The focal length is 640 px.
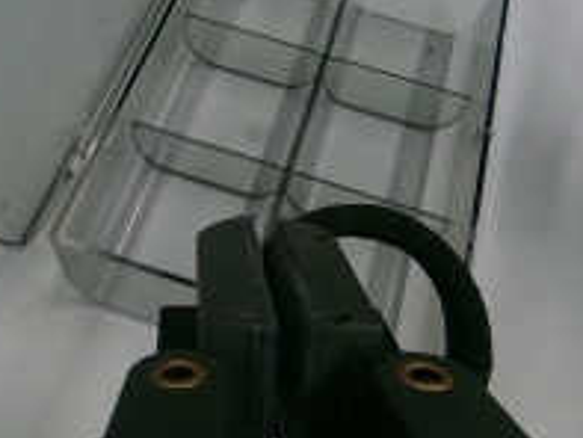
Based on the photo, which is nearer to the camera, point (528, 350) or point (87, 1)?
point (528, 350)

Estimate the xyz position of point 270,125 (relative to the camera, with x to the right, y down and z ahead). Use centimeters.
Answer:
(-0.9, -3.9, 26.9)

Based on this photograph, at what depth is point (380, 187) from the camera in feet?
0.870

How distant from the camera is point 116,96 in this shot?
21.2 centimetres

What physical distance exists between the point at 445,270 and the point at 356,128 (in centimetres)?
17.5

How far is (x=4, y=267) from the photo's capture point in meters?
0.220

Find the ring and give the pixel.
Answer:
[454, 282]

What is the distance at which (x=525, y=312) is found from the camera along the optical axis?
0.826 feet

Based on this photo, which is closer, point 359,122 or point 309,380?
point 309,380

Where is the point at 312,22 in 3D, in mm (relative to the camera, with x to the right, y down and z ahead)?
(8, -91, 303)

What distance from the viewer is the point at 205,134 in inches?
10.30

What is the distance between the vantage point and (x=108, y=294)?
0.207m

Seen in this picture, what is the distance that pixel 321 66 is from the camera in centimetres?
26.3

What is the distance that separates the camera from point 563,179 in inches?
11.25

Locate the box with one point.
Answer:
(383, 54)

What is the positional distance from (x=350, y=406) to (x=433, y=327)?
0.170 metres

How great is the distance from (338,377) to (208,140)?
0.194 meters

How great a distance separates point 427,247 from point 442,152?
0.176 m

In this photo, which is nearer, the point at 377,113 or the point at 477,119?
the point at 477,119
